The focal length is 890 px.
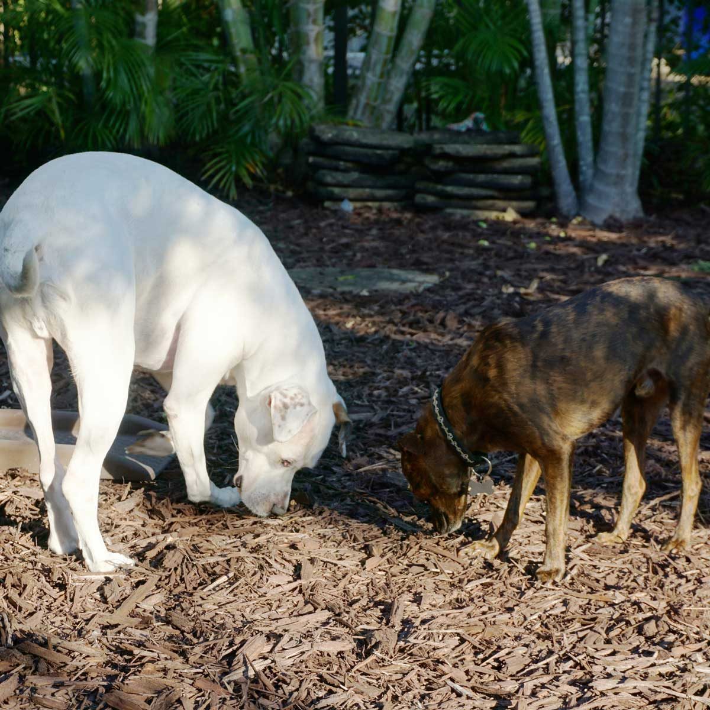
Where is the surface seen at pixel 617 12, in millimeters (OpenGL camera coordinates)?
(2929, 3827, -9914)

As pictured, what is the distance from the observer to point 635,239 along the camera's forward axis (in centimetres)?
982

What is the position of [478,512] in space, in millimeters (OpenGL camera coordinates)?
(620, -792, -4461)

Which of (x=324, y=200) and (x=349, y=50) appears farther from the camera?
(x=349, y=50)

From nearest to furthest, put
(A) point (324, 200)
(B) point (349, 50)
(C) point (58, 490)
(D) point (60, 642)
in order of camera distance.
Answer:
(D) point (60, 642) < (C) point (58, 490) < (A) point (324, 200) < (B) point (349, 50)

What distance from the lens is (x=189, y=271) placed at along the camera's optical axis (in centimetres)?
394

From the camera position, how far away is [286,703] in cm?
295

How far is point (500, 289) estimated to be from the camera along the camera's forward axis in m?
7.85

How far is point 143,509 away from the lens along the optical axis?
4.37 meters

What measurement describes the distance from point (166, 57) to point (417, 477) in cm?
878

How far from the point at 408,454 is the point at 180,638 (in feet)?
4.29

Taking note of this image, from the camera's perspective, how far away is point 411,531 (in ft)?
14.0

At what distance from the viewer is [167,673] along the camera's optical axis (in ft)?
10.1

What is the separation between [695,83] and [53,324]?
1191 cm

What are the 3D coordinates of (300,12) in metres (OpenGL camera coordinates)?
(-0.70, 4.40, -11.39)

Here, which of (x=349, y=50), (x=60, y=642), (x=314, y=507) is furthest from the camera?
(x=349, y=50)

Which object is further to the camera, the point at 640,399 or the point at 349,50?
the point at 349,50

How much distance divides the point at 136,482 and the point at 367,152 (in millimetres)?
7227

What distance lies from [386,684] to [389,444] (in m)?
2.14

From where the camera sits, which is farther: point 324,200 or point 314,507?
point 324,200

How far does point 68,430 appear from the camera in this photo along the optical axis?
5.03 m

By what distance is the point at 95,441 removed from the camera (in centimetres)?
349

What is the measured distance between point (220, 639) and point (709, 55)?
36.7 ft
